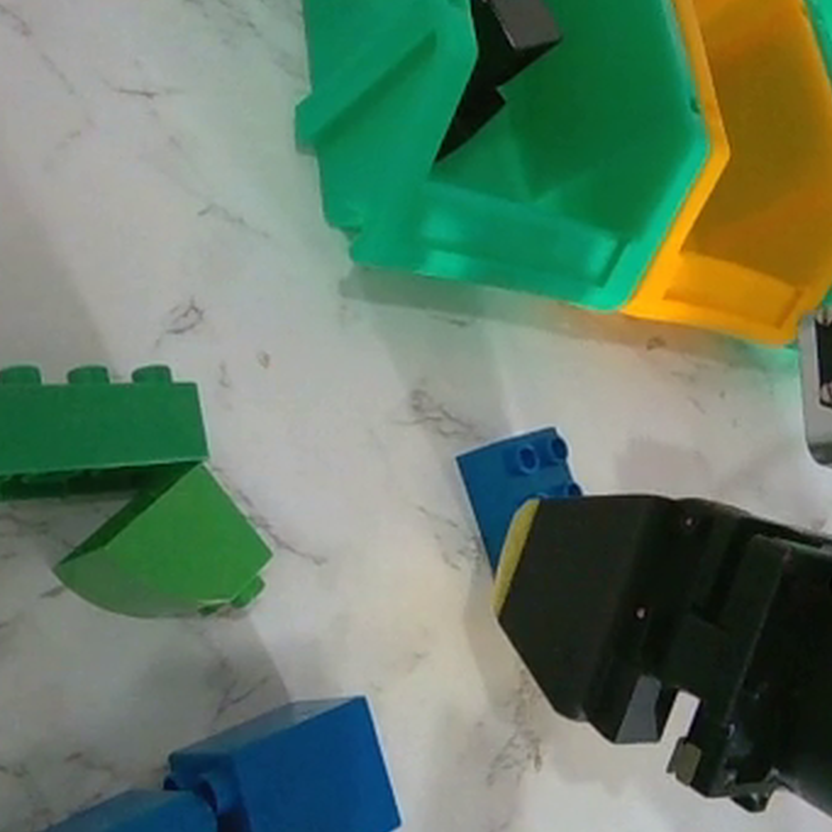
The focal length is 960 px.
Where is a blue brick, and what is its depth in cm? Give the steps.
Pixel: (298, 786)
Edges: (221, 826), (382, 757)
Span in the image = √((382 − 221)² + (826 − 757)²) = 175 px
Physical span ≈ 4.1 cm
Depth = focal length × physical span ÷ span in the image = 960 × 4.1 ÷ 175 = 22.5 cm
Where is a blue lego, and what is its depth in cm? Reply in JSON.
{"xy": [520, 469], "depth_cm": 30.2}
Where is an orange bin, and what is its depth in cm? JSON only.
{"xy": [769, 225], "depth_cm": 42.8}
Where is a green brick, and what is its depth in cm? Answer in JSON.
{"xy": [15, 437], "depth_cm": 19.6}
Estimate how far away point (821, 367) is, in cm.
23.7
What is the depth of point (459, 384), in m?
0.329
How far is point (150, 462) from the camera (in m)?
0.213
